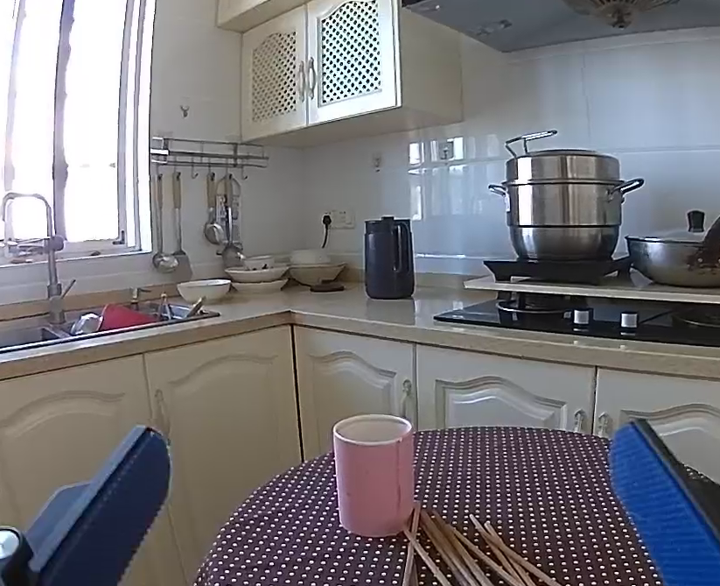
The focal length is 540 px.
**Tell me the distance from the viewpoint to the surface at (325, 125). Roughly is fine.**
1.65m.

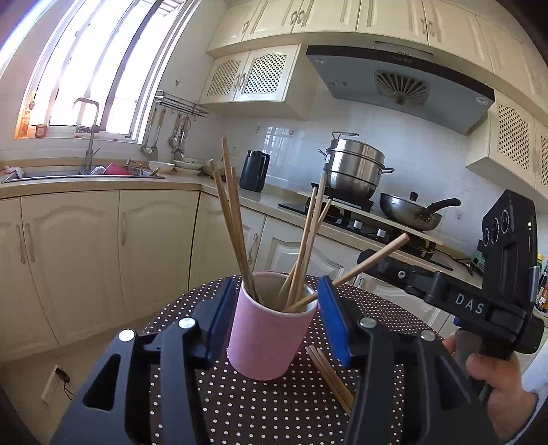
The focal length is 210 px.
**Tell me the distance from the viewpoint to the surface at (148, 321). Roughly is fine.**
0.86m.

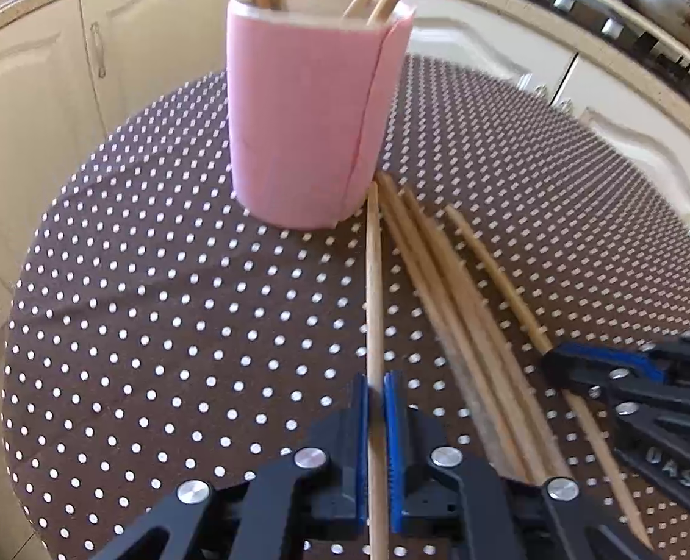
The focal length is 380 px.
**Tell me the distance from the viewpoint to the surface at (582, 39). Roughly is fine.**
0.39m.

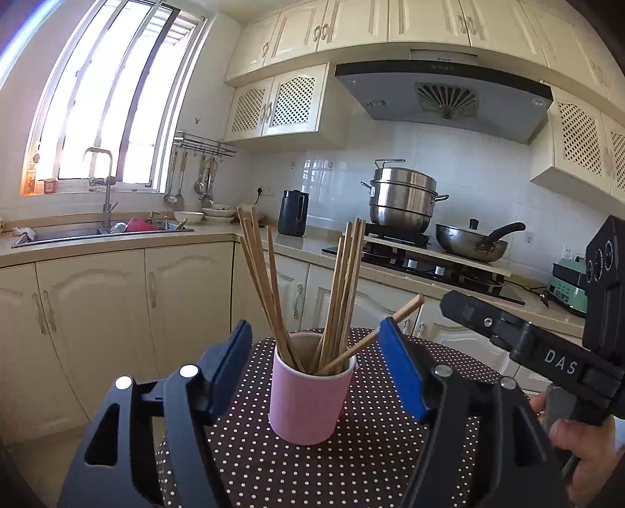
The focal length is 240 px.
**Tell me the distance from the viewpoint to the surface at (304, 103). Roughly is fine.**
1.05m.

